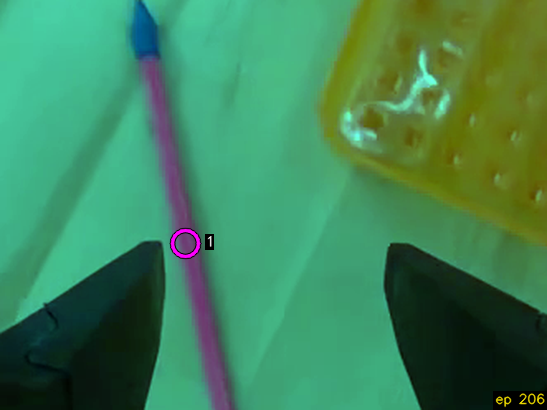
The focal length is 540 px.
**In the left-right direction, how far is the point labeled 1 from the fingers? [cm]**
2.9 left

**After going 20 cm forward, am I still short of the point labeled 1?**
No.

